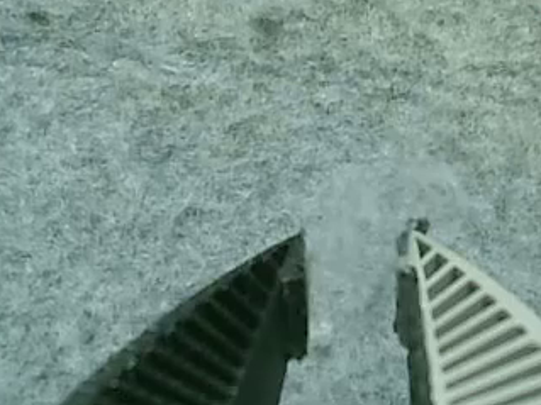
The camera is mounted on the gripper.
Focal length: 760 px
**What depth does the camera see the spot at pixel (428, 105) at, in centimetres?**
18

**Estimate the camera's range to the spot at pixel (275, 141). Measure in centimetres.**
18

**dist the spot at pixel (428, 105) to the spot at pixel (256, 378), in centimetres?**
9

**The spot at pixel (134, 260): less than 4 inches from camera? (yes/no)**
No.

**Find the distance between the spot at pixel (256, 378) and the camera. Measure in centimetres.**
11

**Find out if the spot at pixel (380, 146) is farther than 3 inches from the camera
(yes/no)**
Yes.

